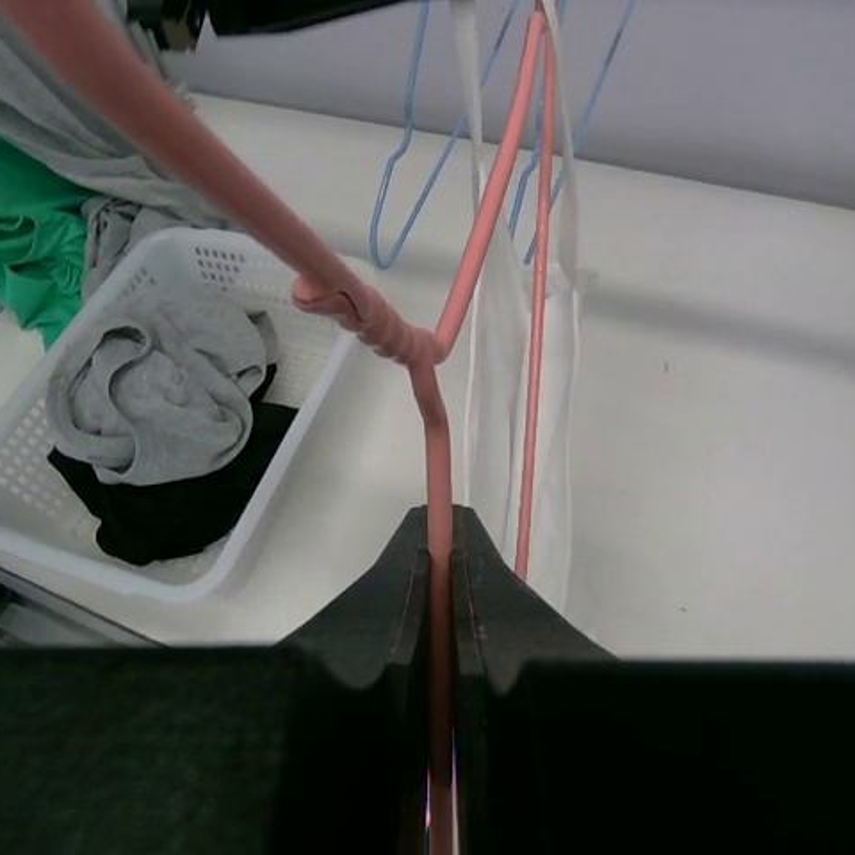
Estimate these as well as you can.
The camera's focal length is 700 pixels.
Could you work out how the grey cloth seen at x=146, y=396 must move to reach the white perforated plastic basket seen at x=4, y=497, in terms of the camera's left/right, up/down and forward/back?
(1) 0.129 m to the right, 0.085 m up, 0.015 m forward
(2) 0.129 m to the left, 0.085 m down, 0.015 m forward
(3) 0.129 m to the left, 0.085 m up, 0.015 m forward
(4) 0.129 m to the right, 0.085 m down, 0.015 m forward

(2)

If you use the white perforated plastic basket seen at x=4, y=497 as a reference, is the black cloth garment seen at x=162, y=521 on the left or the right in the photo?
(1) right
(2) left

(1)

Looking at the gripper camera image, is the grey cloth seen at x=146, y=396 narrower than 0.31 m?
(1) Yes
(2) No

(1)

